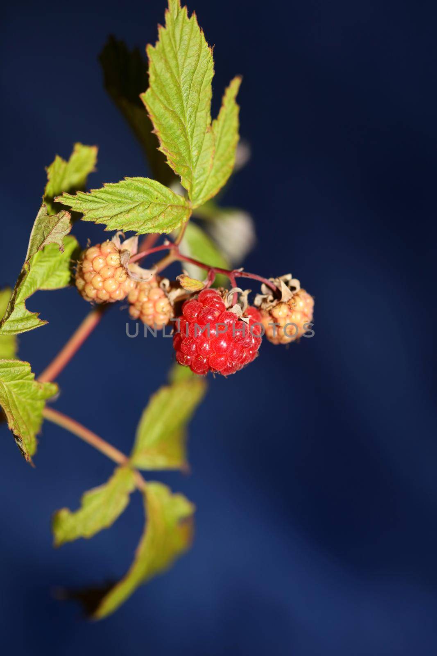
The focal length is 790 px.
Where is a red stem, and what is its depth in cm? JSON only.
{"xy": [201, 264], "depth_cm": 16.1}
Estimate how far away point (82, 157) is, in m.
0.175
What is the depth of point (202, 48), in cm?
15.3
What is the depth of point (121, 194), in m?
0.150
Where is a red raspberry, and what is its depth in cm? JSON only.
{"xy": [216, 336], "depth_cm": 14.9}
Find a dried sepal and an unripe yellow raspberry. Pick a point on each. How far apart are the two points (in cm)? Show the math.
Dried sepal: at (281, 287), depth: about 15.7 cm
Unripe yellow raspberry: at (103, 274), depth: about 15.2 cm
Gap across the image: about 3.5 cm
Depth gap = 15.7 - 15.2 = 0.5 cm
Distance = sqrt(gap across the image^2 + depth gap^2) = sqrt(3.5^2 + 0.5^2) = 3.5 cm
